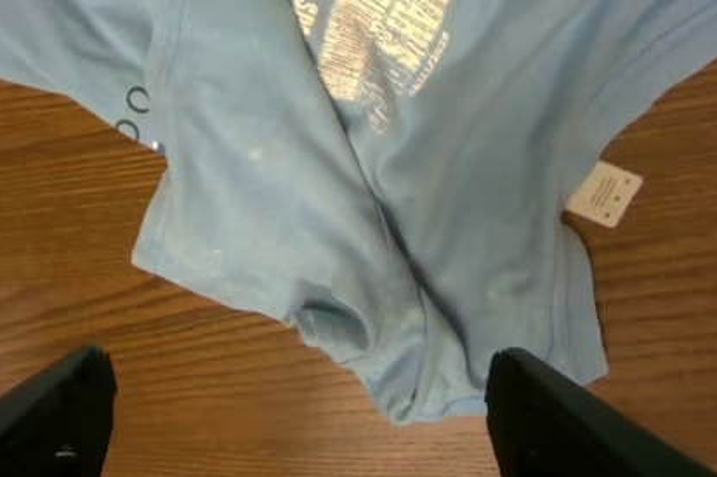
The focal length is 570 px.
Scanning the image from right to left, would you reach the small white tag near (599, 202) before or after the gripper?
Before

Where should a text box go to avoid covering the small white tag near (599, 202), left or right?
Left

